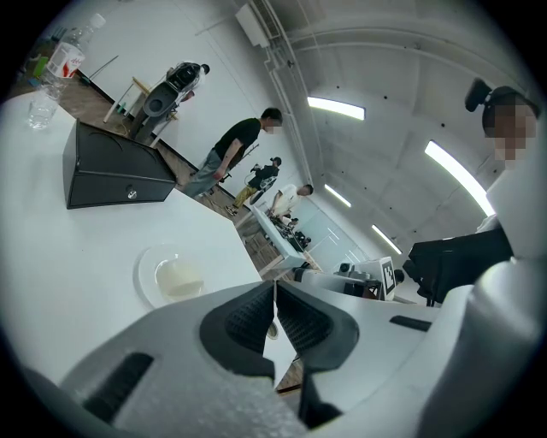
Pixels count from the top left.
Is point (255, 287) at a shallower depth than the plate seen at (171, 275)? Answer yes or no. yes
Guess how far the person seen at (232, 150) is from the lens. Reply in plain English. I'd estimate 1.11 meters.
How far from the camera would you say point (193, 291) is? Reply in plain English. Estimated at 0.20 meters.
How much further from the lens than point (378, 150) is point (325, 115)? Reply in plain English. Point (325, 115) is 0.53 meters farther back.
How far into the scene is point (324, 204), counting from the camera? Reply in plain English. About 4.88 meters from the camera.
